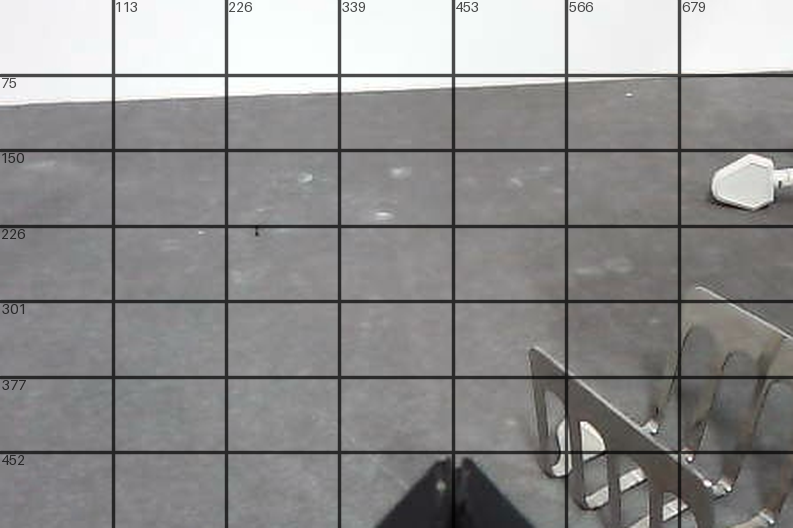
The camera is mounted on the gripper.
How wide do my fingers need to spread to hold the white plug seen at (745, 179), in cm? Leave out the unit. 3.8
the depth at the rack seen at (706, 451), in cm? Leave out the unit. 31.7
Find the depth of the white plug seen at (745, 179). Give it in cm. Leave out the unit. 50.5
